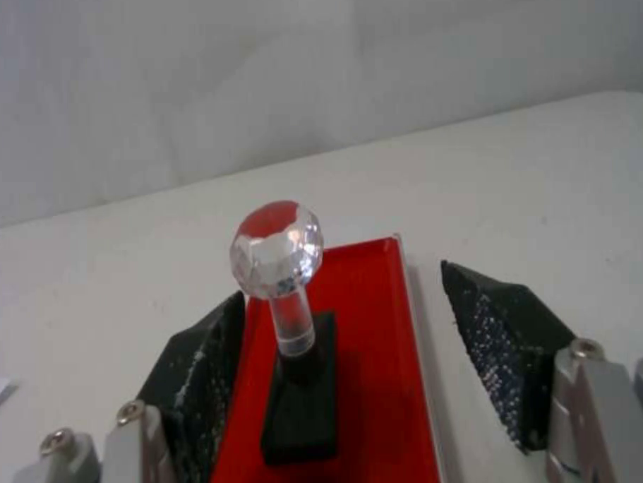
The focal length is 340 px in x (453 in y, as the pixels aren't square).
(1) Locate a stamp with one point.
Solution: (294, 322)
